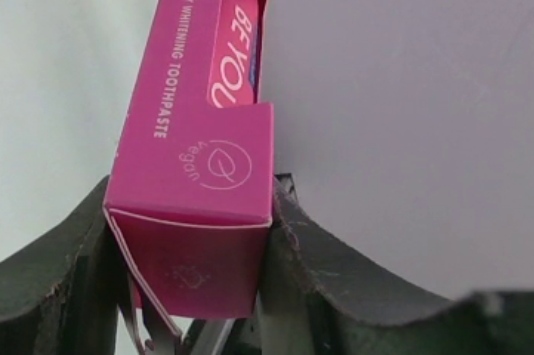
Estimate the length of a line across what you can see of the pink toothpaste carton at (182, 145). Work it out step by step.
True size ≈ 3.1 cm
Opposite edges: (120, 143), (272, 150)
Size in pixels = √((272 − 120)² + (150 − 143)²) = 152 px
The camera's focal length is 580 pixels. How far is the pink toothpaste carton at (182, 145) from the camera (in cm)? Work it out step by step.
Depth = focal length × true size / size in pixels = 580 × 3.1 / 152 = 11.8 cm
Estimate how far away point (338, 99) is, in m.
0.690
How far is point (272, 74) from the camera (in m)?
0.702
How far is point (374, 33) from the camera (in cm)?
64.7
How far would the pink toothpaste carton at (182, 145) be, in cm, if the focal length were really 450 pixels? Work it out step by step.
Depth = focal length × true size / size in pixels = 450 × 3.1 / 152 = 9.2 cm
